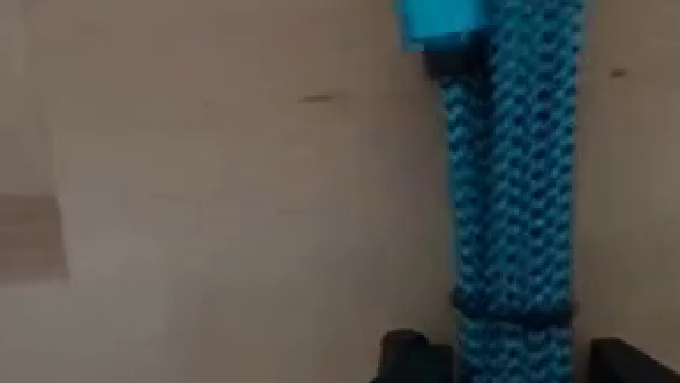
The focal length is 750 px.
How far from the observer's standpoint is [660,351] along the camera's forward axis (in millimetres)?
103

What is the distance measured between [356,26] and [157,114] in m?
0.032

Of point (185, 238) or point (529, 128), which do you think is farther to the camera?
point (185, 238)

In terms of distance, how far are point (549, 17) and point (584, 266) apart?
37mm

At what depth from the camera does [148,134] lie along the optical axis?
0.383 ft

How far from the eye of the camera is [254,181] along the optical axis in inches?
4.48

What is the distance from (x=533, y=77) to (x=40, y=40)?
2.88 inches

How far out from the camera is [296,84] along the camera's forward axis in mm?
112

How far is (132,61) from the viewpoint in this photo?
0.382 ft

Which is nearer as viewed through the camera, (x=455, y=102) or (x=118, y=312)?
(x=455, y=102)

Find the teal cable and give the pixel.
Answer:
[519,176]

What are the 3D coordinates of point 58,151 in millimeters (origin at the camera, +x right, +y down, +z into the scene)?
(-41, -6, 120)

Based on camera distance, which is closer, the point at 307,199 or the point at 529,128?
the point at 529,128

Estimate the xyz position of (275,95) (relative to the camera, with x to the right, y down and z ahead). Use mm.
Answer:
(-9, -14, 113)

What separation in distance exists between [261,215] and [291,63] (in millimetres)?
23

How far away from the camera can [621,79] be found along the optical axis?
0.103 m

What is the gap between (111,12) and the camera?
117 mm

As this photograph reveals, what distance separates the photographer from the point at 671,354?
0.337 ft
